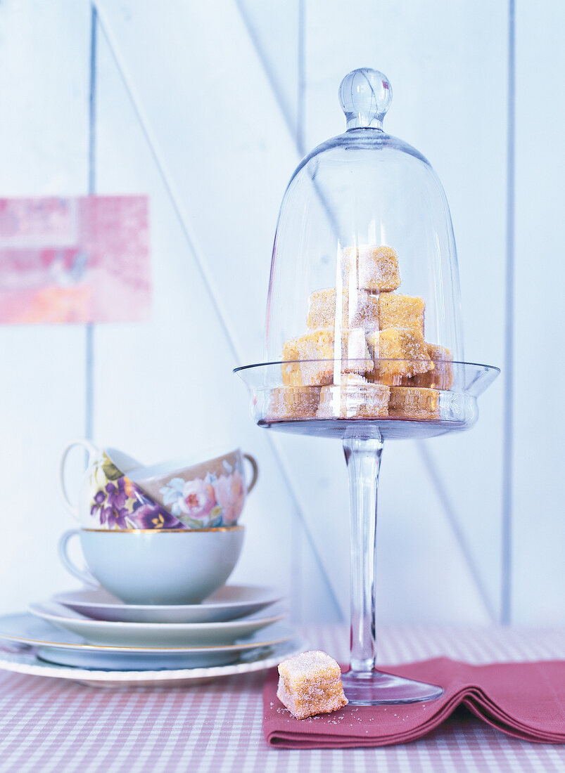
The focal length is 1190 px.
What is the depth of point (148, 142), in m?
0.98
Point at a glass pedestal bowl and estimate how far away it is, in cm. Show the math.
Pixel: (364, 492)
Endpoints: (378, 703), (381, 362)
Size in the image = sqrt((381 - 378)^2 + (703 - 362)^2) = 341 px
Actual size ≈ 19.7 cm
Depth = focal length * actual size / size in the image = 1190 * 19.7 / 341 = 68.7 cm
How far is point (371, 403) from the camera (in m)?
0.64
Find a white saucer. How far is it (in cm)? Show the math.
Pixel: (151, 629)
Endpoints: (28, 608), (278, 620)
Size in the image = sqrt((278 - 28)^2 + (620 - 608)^2) = 250 px
Actual size ≈ 15.0 cm
Depth = focal length * actual size / size in the image = 1190 * 15.0 / 250 = 71.4 cm
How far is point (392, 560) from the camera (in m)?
0.95
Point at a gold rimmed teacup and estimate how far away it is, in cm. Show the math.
Pixel: (156, 562)
Endpoints: (62, 561), (237, 561)
Size in the image = 237 - 62 = 175 px
Actual size ≈ 10.9 cm
Depth = focal length * actual size / size in the image = 1190 * 10.9 / 175 = 74.1 cm
